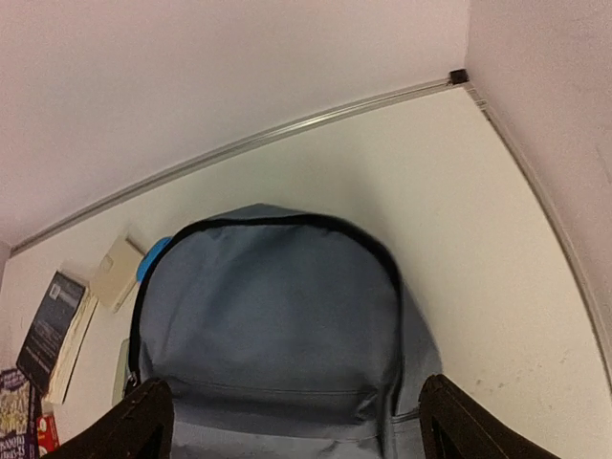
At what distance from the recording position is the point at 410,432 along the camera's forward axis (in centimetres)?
24.9

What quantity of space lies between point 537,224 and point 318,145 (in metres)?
0.323

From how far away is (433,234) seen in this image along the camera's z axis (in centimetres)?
37.0

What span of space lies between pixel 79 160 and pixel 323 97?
445mm

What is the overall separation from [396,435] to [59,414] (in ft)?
1.754

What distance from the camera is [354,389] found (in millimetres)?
281

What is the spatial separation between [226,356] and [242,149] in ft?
1.102

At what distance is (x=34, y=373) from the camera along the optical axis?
402 millimetres

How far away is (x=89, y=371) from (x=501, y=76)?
772 millimetres

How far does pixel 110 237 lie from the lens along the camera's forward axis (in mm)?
525

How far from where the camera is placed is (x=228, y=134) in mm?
534

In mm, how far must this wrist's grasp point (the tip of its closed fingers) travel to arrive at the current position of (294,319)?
222

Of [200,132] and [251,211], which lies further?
[200,132]

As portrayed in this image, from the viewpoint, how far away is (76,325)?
437 millimetres

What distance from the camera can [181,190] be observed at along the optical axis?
0.517m

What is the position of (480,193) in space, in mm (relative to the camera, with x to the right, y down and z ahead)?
(230, -46, 374)

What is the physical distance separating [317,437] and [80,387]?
0.405 metres

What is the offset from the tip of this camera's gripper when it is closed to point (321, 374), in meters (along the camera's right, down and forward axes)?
(0.019, 0.086, 0.200)

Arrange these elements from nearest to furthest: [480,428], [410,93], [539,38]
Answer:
[480,428], [539,38], [410,93]

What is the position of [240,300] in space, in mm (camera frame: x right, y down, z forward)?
(-60, 72, 327)

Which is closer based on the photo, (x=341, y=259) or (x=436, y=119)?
(x=341, y=259)

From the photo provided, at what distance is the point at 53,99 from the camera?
377mm

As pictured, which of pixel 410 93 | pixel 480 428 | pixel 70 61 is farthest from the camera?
pixel 410 93

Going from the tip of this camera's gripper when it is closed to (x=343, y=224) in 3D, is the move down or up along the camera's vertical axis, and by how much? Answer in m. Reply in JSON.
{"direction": "up", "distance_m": 0.057}

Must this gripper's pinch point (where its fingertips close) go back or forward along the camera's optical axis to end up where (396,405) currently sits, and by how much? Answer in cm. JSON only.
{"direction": "forward", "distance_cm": 16.8}

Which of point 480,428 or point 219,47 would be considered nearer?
point 480,428

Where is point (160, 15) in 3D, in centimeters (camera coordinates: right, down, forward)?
(-17.4, -26.9, 32.8)
